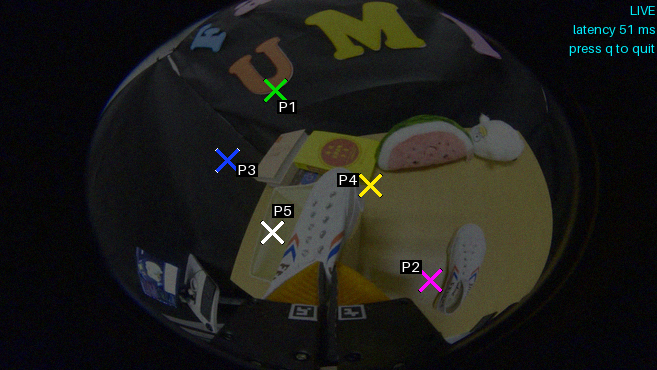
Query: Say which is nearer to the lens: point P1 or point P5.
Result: point P5
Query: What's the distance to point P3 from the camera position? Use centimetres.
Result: 80.7
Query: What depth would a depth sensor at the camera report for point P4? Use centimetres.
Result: 48.6
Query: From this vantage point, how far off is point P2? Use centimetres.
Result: 25.6
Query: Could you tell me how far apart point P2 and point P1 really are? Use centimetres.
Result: 92.3
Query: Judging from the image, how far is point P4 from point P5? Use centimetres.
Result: 31.3
